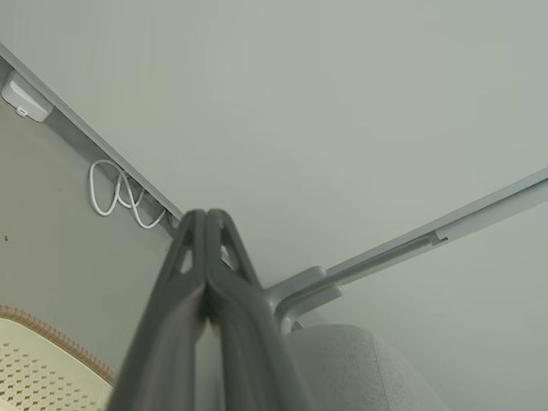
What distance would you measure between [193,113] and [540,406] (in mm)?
1376

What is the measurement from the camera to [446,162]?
800 millimetres

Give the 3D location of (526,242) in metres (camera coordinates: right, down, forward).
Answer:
(0.539, 0.079, 0.917)

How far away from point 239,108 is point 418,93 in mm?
312

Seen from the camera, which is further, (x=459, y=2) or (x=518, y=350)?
(x=518, y=350)

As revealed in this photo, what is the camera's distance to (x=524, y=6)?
636mm

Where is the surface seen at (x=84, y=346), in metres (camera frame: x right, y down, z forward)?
(-0.294, 0.222, 0.585)

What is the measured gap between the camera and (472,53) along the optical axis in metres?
0.677

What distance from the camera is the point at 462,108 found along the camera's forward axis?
0.734 m

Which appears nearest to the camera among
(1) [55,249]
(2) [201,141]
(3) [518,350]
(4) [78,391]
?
(4) [78,391]

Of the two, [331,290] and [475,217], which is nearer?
[475,217]

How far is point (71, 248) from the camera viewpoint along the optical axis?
2.140ft

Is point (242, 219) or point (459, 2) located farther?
point (242, 219)

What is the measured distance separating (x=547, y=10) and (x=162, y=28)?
60.3 centimetres

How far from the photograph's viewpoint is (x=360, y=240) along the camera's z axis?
36.14 inches

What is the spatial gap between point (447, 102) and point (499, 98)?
0.087 meters

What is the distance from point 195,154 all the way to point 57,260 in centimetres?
32.3

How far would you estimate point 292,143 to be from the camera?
0.768 metres

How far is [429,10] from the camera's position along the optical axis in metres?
0.636

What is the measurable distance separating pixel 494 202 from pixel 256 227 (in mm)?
488

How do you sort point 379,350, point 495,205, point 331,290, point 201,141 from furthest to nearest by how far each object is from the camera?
1. point 331,290
2. point 495,205
3. point 201,141
4. point 379,350

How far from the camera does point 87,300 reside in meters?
0.628

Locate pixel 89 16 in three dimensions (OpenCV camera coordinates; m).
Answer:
(-0.308, -0.320, 0.614)
